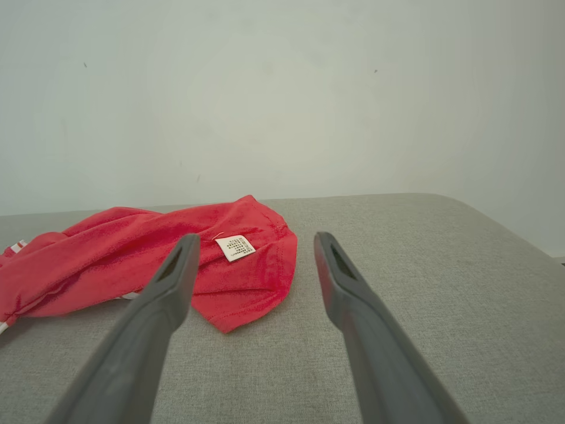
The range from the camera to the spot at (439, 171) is 67 centimetres.
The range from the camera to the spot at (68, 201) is 65 centimetres.
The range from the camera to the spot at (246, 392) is 19 centimetres.
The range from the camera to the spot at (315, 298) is 26 centimetres.
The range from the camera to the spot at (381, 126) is 63 centimetres.
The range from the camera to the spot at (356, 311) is 8 centimetres.
